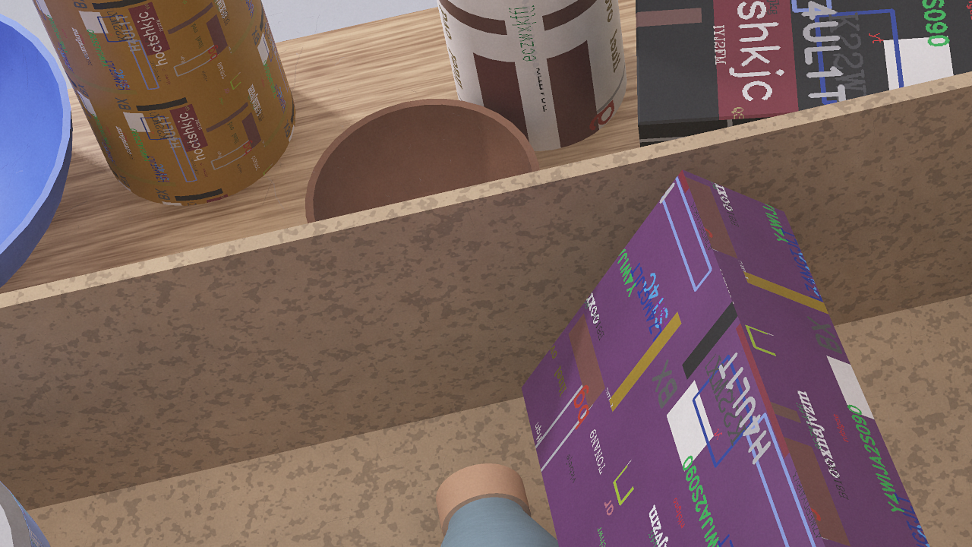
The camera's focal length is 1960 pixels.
**Question:** In this photo, does pixel (364, 178) lie less than 0.3 metres from the point the shot was taken from? Answer yes or no.
**Answer:** No

**Question:** Please determine how far apart pixel (602, 402) and pixel (953, 418) are. Round it. Tell me briefly.
**Answer:** About 0.16 metres.

**Question:** Does pixel (602, 402) lie farther from the camera than pixel (953, 418)? Answer yes or no.
**Answer:** No

**Question:** Which is at less depth: pixel (657, 313) or pixel (654, 16)? Answer in a sentence.
**Answer:** The nearer one is pixel (657, 313).

